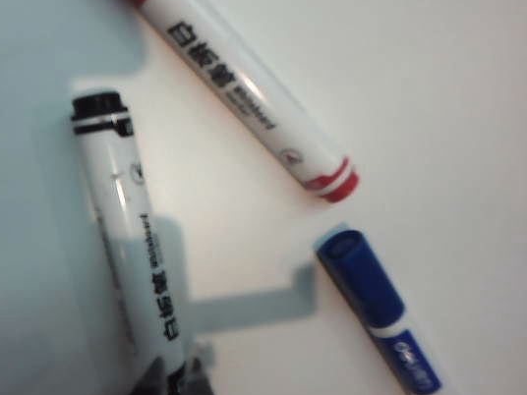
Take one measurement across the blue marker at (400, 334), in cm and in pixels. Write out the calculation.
Physical size ~ 1.3 cm
Edges: (380, 347), (414, 327)
Size in the image = sqrt((414 - 380)**2 + (347 - 327)**2) = 39 px
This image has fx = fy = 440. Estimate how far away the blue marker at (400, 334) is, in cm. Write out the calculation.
Distance = focal length * physical size / size in the image = 440 * 1.3 / 39 = 14.7 cm
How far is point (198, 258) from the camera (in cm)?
13.9
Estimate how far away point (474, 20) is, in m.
0.155
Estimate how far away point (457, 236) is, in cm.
16.5
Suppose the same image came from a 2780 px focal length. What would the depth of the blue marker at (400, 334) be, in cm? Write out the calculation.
Distance = focal length * physical size / size in the image = 2780 * 1.3 / 39 = 92.7 cm
